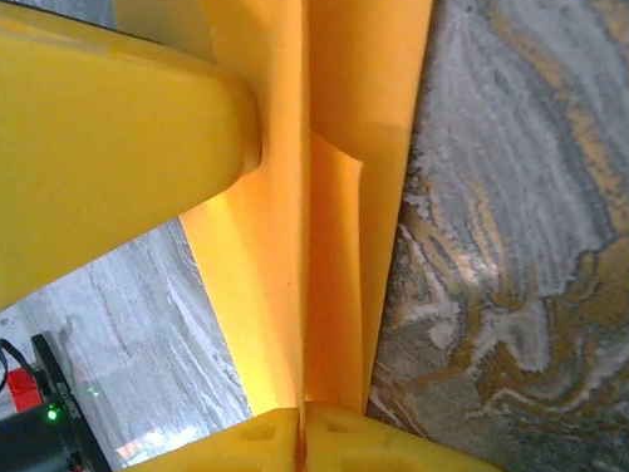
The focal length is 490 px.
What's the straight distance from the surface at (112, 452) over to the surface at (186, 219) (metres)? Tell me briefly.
About 0.267 metres, straight-line.
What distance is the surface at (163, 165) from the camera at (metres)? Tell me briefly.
I'd say 0.066 metres.
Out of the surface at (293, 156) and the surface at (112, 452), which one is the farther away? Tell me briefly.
The surface at (112, 452) is further away.
